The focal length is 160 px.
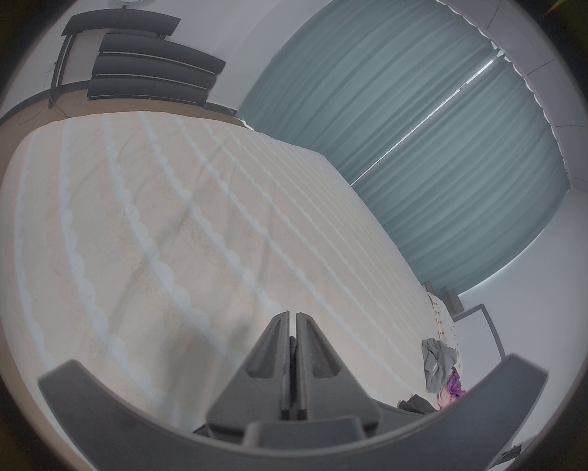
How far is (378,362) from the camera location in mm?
254

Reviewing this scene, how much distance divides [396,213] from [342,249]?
122.1cm

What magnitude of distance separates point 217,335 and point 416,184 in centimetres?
162.5

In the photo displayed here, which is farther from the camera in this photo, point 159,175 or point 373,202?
point 373,202

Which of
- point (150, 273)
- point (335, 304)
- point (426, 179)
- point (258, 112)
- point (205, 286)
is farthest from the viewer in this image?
point (258, 112)

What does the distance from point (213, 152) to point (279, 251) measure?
0.250 meters

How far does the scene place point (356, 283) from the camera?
364 millimetres

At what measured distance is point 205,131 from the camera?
1.014 feet

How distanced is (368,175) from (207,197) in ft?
4.685

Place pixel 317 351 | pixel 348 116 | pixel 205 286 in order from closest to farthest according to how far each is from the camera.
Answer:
pixel 317 351 → pixel 205 286 → pixel 348 116

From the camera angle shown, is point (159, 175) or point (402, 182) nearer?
point (159, 175)

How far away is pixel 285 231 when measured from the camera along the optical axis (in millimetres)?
301

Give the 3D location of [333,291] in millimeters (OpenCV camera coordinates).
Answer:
(77, 106, 292)

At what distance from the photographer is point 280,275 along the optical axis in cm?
23.3

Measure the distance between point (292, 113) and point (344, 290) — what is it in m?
1.806

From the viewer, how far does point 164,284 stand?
126 millimetres

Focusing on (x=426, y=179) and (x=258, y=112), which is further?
(x=258, y=112)

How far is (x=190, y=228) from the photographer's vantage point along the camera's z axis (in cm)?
17.8

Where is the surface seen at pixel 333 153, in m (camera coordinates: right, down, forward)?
(0.377, -0.780, 1.382)

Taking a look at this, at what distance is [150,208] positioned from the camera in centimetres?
15.1

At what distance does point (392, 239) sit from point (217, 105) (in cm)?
251.2

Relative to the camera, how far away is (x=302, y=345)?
6.4 centimetres

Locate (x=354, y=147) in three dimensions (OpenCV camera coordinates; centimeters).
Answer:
(56.0, -80.6, 127.6)
